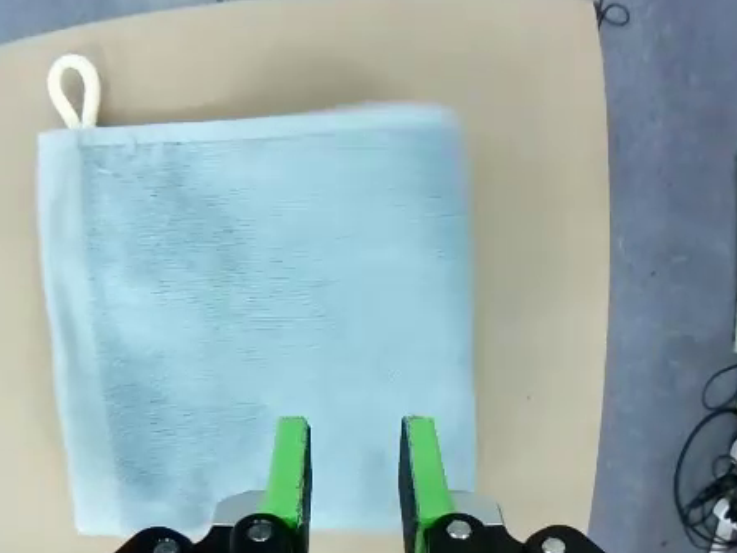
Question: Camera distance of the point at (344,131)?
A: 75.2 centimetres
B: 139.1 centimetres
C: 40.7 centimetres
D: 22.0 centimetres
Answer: D

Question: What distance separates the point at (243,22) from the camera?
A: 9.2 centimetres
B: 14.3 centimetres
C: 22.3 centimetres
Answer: C

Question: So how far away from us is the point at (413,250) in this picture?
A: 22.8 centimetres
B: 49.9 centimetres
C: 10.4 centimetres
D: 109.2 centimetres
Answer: A

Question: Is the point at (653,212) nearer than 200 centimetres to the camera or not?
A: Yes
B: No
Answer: A

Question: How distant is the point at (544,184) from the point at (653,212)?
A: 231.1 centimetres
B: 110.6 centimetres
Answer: B

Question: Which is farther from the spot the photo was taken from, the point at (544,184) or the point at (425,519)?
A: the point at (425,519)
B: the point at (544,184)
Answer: B

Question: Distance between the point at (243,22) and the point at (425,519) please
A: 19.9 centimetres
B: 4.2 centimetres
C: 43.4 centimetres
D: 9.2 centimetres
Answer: A

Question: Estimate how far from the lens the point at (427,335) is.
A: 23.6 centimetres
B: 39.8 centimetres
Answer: A

